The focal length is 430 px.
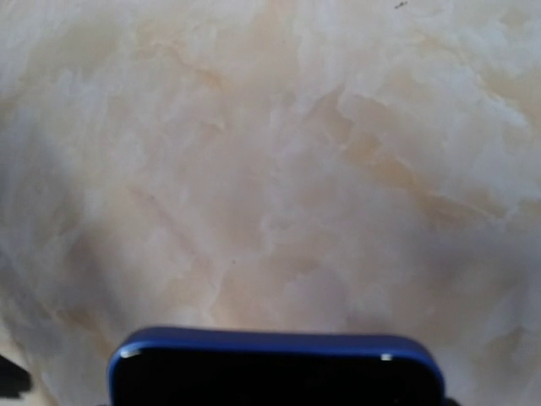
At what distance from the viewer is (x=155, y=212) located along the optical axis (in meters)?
0.188

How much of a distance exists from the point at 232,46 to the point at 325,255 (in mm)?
104

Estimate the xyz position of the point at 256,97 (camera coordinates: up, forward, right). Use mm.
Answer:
(45, 180, -4)

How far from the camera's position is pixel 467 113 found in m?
0.146

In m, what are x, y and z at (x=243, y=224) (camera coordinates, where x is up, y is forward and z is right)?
(-0.008, 0.171, -0.009)

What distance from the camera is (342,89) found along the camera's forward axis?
0.166 m

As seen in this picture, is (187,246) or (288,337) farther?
(187,246)

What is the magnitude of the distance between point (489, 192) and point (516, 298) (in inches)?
1.45

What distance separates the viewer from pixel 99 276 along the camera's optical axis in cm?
19.4

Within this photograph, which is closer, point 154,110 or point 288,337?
point 288,337

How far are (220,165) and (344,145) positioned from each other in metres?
0.053

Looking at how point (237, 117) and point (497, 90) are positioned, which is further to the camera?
point (237, 117)

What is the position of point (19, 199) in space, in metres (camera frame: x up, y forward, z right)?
(0.002, 0.227, -0.141)

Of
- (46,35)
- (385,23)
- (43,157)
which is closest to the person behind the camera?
(385,23)

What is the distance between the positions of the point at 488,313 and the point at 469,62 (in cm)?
9.1

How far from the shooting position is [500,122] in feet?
0.463

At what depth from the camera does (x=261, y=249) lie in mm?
166

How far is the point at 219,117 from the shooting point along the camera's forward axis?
185mm

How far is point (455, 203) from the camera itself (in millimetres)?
142

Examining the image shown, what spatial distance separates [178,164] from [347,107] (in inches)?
3.03

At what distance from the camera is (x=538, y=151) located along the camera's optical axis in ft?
0.441

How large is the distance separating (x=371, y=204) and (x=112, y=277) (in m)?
0.120

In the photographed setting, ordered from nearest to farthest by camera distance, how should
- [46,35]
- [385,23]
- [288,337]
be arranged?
[288,337]
[385,23]
[46,35]
